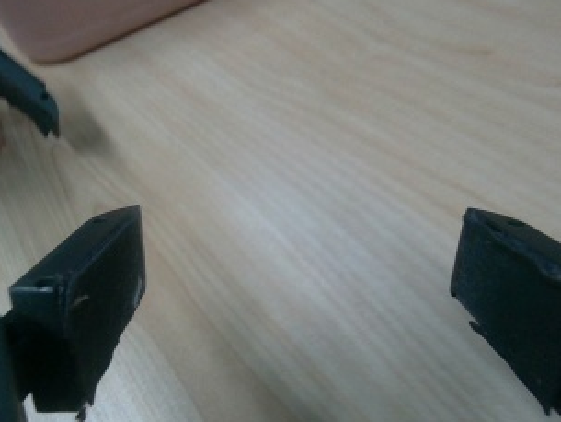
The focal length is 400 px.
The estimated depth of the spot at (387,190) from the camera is 17.9 cm.
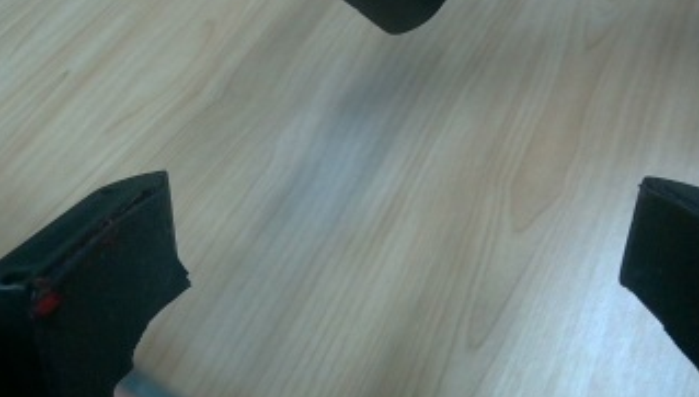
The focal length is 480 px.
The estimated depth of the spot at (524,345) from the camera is 19.9 cm.
